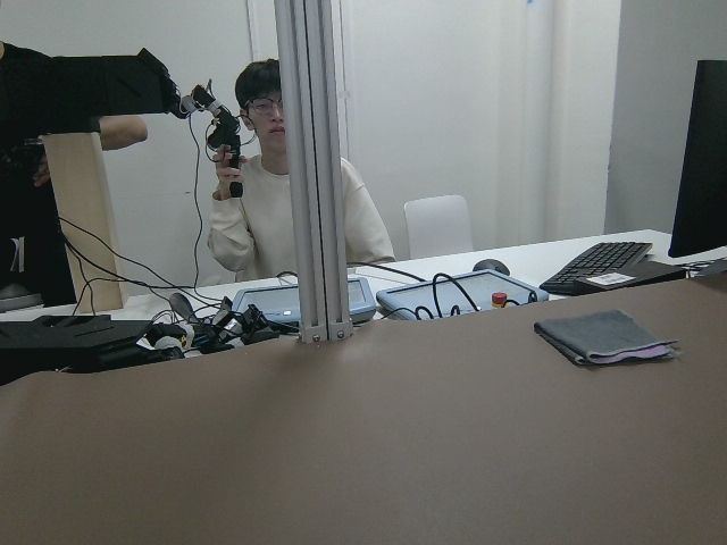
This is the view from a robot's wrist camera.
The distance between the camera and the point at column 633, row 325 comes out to 668 millimeters.
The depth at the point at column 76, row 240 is 1153 millimeters.
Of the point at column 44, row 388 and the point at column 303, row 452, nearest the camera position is the point at column 303, row 452.
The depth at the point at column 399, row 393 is 559 millimeters.
